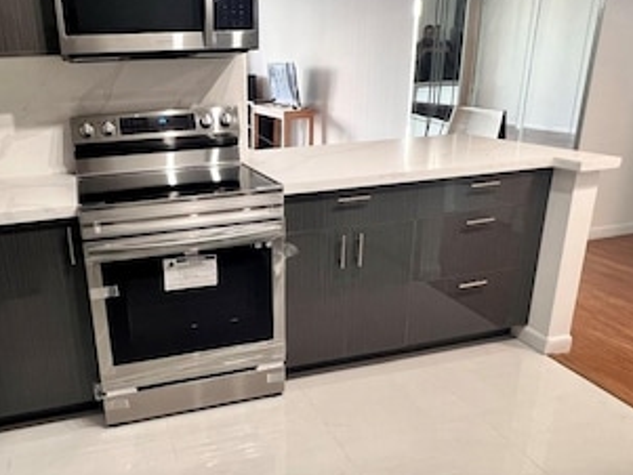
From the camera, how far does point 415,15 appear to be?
197 inches

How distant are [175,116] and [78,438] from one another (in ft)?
4.43

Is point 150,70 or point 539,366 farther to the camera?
point 539,366

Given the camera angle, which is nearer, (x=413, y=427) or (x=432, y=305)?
(x=413, y=427)

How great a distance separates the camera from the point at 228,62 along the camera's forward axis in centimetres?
235

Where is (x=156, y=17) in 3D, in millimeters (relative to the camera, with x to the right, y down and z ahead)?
(-577, -776, 1868)

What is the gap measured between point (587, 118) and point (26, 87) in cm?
360

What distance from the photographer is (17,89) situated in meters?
2.03

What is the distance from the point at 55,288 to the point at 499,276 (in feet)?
6.40

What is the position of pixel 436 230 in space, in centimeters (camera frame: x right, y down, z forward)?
(47, -3, 243)

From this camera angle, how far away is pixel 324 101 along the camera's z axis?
6947 millimetres

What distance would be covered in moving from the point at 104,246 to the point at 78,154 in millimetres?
590

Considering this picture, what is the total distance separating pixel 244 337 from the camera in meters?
2.13

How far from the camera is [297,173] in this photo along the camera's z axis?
7.18 feet

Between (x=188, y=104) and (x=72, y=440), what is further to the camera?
(x=188, y=104)

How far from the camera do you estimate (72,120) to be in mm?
2098

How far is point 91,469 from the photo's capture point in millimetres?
1788

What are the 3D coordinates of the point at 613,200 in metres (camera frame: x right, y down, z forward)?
(2.08, -0.26, 4.46)

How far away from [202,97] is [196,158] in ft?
0.92

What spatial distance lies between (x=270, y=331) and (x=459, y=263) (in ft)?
3.02

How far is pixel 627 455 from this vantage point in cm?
212
